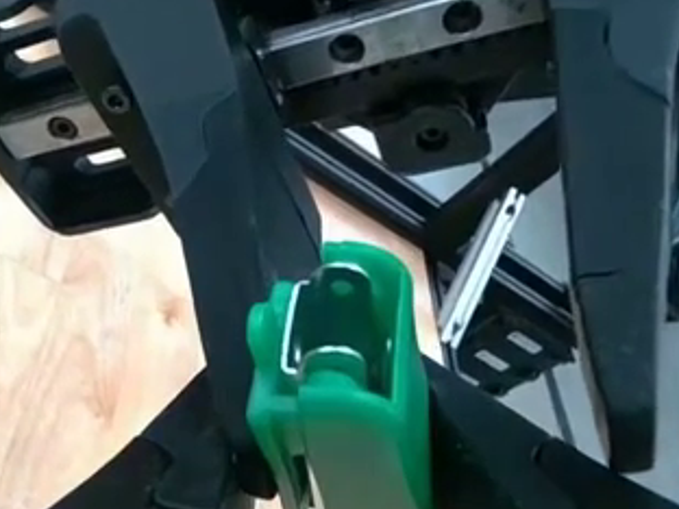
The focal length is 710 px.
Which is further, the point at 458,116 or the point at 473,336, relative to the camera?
the point at 473,336

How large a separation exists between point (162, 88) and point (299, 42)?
1.12 inches

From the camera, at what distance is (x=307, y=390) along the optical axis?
0.07m

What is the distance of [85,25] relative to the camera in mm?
106

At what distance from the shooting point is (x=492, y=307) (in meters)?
0.78

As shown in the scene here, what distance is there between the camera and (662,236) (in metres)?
0.09

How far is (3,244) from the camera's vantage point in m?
0.36

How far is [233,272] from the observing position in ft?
0.30

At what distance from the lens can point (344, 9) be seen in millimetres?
117

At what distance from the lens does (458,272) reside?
663 millimetres

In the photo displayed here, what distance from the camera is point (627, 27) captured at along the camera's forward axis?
9.2 cm

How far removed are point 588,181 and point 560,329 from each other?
2.401 ft

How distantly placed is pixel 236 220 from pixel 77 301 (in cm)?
31.5

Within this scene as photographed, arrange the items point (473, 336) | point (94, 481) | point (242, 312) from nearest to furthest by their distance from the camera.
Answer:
point (94, 481) < point (242, 312) < point (473, 336)

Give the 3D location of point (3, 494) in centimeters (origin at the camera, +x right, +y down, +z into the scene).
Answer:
(-14.6, 10.4, 28.9)

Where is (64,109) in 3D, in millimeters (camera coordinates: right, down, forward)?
(-52, -27, 128)

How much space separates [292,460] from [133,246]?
0.38 metres

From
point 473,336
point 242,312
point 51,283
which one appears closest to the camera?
point 242,312

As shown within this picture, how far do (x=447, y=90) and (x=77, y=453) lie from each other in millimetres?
277

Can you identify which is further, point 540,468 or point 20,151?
point 20,151

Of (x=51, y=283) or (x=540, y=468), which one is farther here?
(x=51, y=283)

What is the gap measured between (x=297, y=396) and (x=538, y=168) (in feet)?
2.00

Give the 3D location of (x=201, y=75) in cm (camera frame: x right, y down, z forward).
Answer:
(-2.0, -2.6, 10.0)
